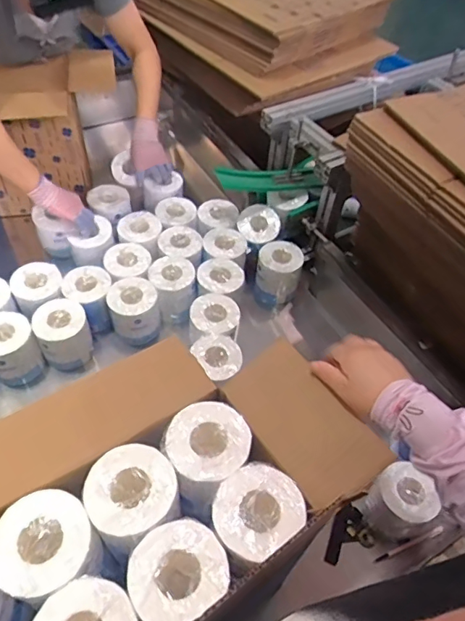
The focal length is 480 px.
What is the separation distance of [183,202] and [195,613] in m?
0.952

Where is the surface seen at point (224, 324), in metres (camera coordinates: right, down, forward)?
(-0.015, 0.029, 0.975)

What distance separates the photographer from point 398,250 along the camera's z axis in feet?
3.195

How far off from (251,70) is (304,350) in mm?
744

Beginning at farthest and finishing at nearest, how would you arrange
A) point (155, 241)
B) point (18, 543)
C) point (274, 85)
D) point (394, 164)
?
point (274, 85) → point (155, 241) → point (394, 164) → point (18, 543)

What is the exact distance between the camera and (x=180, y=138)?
61.78 inches

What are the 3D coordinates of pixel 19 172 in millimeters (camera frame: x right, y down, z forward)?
(-448, -291, 1013)

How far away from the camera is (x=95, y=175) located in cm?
200.7

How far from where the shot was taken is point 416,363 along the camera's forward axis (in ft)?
3.179

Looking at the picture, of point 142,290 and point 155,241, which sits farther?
point 155,241

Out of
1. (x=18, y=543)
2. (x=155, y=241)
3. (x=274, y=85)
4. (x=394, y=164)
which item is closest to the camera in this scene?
(x=18, y=543)

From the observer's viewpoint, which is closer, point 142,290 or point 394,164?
point 394,164

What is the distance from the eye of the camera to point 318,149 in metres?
1.092

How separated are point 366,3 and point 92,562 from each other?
1.381 metres

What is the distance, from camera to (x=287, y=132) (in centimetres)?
115.2

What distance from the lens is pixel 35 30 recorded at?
1.032 m

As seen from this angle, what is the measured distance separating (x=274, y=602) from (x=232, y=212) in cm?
84.0

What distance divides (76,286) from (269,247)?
0.459m

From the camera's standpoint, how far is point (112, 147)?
1.919 meters

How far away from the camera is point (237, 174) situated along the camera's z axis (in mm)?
1241

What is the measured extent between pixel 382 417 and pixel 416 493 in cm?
36.9

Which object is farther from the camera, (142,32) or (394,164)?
(142,32)

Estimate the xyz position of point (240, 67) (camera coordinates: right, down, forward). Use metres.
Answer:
(0.022, -0.644, 1.276)
